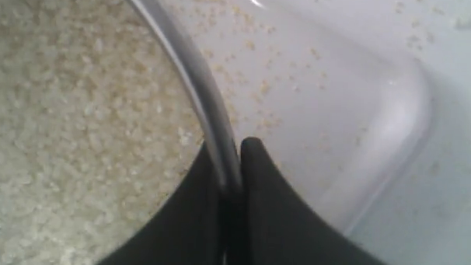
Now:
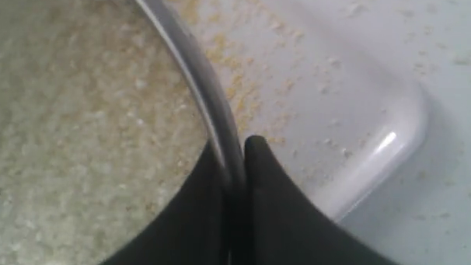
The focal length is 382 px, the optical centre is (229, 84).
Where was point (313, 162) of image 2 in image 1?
[311, 164]
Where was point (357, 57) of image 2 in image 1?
[342, 40]
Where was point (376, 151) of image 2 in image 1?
[380, 144]
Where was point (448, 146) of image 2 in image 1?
[463, 127]
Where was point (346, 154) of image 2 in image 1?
[346, 150]
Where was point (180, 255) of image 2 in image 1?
on the gripper
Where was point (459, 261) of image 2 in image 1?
out of view
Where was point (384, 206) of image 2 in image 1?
[399, 204]
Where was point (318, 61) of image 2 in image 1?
[298, 51]
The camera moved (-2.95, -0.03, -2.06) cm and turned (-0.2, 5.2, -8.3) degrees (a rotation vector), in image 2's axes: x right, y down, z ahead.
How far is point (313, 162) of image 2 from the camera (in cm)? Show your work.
Match in image 1: (311, 164)
Lens distortion: small
Corrected for the turn = (311, 164) rotated by (0.2, -5.2, 8.3) degrees = (263, 170)
Shift in x = 263 - 313 = -50 px
Pixels from centre = 263 - 229 = 34 px
Depth = (focal length * move right - pixels from centre * move ahead) / shift = (382 * (-2.95) - 34 * (-2.06)) / (-50) = (-1126.9 - (-70.04)) / (-50) = -1056.86 / (-50) = 21.1 cm
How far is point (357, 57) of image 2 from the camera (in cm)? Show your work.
Match in image 1: (342, 40)
Lens distortion: small
Corrected for the turn = (342, 40) rotated by (0.2, -5.2, 8.3) degrees = (310, 54)
Shift in x = 310 - 357 = -47 px
Pixels from centre = 310 - 229 = 81 px
Depth = (focal length * move right - pixels from centre * move ahead) / shift = (382 * (-2.95) - 81 * (-2.06)) / (-47) = (-1126.9 - (-166.86)) / (-47) = -960.04 / (-47) = 20.4 cm
